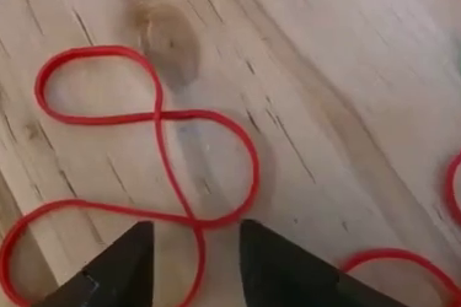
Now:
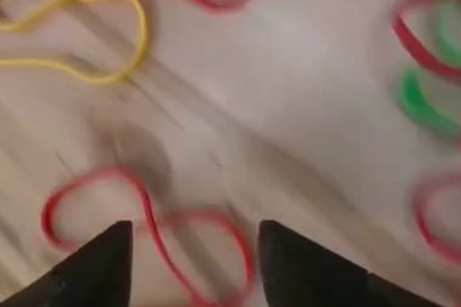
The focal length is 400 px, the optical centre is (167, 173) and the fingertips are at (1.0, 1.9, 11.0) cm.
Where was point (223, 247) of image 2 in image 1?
[230, 160]
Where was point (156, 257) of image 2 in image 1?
[154, 155]
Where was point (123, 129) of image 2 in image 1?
[161, 12]
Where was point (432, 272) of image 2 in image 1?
[444, 236]
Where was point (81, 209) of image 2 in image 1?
[85, 82]
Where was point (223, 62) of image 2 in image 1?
out of view
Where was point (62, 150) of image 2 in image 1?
[84, 15]
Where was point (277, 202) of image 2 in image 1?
[304, 126]
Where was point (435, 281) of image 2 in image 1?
[445, 248]
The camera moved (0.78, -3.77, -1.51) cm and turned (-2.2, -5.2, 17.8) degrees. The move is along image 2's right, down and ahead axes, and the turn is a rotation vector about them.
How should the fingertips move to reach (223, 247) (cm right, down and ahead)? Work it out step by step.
Same point in image 1: (230, 160)
Lens distortion: small
Without the rotation = (230, 160) rotated by (2.2, 5.2, -17.8) degrees = (258, 120)
Parallax in y = 120 - 247 = -127 px
Pixels from centre = 120 - 173 = -53 px
Depth = (focal length · move down - pixels from centre · move ahead) / parallax = (400 · (-3.77) - (-53) · (-1.51)) / (-127) = (-1508 - 80.03) / (-127) = -1588.03 / (-127) = 12.5 cm
Right of the camera = (x - centre x) · depth / focal length = (223 - 167) · 12.5 / 400 = 1.8 cm
Down from the camera = (y - centre y) · depth / focal length = (247 - 173) · 12.5 / 400 = 2.3 cm
Offset = (right, down, depth) - fingertips = (1.8, 2.3, 12.5) - (1.0, 1.9, 11.0) = (0.8, 0.4, 1.5) cm
Between the fingers? maybe
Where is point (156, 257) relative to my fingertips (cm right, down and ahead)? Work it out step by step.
Same point in image 1: (154, 155)
Lens distortion: small
Without the rotation = (154, 155) rotated by (2.2, 5.2, -17.8) degrees = (182, 139)
Parallax in y = 139 - 257 = -118 px
Pixels from centre = 139 - 173 = -34 px
Depth = (focal length · move down - pixels from centre · move ahead) / parallax = (400 · (-3.77) - (-34) · (-1.51)) / (-118) = (-1508 - 51.34) / (-118) = -1559.34 / (-118) = 13.2 cm
Right of the camera = (x - centre x) · depth / focal length = (156 - 167) · 13.2 / 400 = -0.4 cm
Down from the camera = (y - centre y) · depth / focal length = (257 - 173) · 13.2 / 400 = 2.8 cm
Offset = (right, down, depth) - fingertips = (-0.4, 2.8, 13.2) - (1.0, 1.9, 11.0) = (-1.4, 0.9, 2.2) cm
Between the fingers? no
